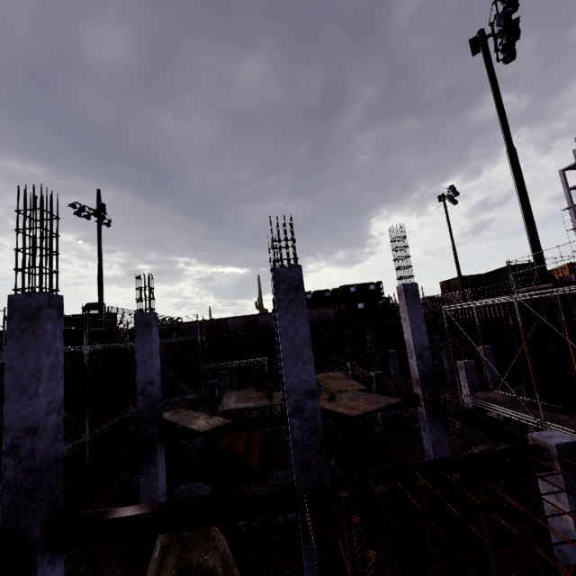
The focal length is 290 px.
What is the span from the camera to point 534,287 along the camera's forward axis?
1088 centimetres

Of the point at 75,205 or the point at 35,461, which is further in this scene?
the point at 75,205

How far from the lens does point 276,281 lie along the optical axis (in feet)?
18.8

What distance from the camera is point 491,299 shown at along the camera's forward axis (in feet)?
33.9

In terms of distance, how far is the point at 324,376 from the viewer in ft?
55.3

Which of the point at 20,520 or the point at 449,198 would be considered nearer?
the point at 20,520

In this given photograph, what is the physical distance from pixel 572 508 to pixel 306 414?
5239mm

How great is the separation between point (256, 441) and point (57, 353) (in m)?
14.8

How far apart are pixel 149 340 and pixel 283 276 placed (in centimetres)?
692

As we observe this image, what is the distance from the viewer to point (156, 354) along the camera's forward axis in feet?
34.3

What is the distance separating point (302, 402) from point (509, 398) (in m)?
10.9

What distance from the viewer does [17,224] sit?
225 inches

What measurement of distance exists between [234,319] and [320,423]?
1293 inches

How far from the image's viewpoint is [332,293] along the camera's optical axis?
43.5 m

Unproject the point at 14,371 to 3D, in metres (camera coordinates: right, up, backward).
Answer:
(-4.96, -1.51, -5.23)

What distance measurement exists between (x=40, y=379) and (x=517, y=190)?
16017mm

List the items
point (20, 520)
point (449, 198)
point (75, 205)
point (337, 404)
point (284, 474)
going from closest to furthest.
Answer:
point (20, 520)
point (337, 404)
point (284, 474)
point (75, 205)
point (449, 198)

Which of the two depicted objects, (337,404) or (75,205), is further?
(75,205)

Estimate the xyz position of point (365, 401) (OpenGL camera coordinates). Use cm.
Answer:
(284, -415, -1050)

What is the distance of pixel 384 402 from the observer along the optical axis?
1009cm

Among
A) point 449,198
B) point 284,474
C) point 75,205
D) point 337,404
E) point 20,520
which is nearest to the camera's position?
point 20,520

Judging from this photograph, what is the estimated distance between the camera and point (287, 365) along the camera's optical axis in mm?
5488

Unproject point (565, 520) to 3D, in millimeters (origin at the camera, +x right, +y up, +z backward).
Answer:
(5265, -4411, -5461)
